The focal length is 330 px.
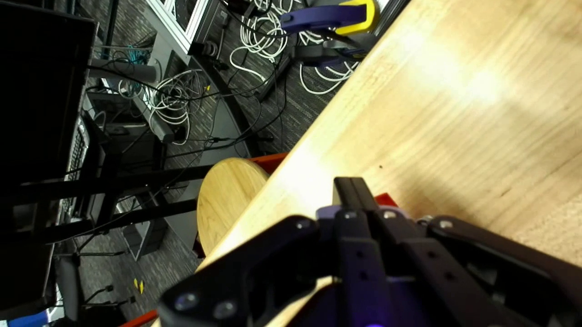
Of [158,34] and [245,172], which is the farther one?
[158,34]

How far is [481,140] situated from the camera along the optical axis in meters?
0.175

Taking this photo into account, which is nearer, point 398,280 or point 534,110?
point 398,280

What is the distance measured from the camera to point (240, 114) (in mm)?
1528

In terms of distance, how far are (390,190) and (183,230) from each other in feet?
5.708

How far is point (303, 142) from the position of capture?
25.6 cm

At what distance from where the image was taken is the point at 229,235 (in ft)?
1.072

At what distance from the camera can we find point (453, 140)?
184 mm

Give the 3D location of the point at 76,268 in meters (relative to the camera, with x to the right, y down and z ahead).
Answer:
(-1.649, 0.808, 2.564)

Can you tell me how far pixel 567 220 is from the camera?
154 mm

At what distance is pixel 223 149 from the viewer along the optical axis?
5.089ft

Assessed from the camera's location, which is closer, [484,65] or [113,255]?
[484,65]

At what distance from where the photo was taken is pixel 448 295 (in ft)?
0.259

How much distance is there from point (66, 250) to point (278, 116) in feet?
8.138

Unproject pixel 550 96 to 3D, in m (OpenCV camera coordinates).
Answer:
(0.120, -0.031, 0.154)

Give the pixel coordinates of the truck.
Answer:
[386, 200]

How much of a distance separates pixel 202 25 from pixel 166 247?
149.3 cm

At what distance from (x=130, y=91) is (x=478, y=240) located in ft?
8.028
